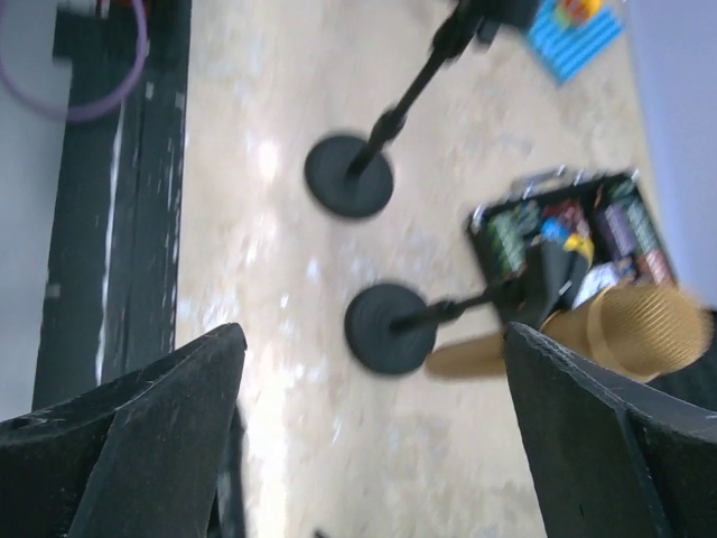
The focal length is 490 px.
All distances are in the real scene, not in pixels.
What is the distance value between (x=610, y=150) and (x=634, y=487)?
788 mm

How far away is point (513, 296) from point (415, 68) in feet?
1.439

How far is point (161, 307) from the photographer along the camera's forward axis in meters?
0.488

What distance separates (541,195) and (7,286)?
0.597 metres

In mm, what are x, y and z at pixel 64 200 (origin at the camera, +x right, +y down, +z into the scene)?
(-283, -66, 478)

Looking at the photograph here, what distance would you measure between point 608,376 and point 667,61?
35.59 inches

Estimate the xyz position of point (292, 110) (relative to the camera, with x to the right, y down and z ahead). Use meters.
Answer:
(-0.078, -0.189, 0.586)

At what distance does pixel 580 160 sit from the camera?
718mm

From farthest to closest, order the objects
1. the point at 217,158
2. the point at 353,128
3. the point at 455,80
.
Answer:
the point at 455,80 → the point at 353,128 → the point at 217,158

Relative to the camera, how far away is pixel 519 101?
2.315 feet

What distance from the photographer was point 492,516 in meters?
0.547

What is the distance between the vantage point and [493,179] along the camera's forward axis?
65.8 centimetres

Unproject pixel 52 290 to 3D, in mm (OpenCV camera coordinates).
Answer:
(-282, 20, 456)

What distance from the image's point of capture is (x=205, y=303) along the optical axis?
50.4cm

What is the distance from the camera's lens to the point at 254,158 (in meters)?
0.556

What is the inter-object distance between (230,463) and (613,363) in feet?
1.173

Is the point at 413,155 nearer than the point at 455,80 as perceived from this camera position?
Yes

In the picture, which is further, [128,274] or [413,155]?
[413,155]

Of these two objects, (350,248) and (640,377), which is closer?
(640,377)

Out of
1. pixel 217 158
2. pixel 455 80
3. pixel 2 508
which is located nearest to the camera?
pixel 2 508

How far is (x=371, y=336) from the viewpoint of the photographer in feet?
1.763

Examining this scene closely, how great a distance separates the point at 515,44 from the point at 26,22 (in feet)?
2.052

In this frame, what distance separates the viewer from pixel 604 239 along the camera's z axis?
663mm
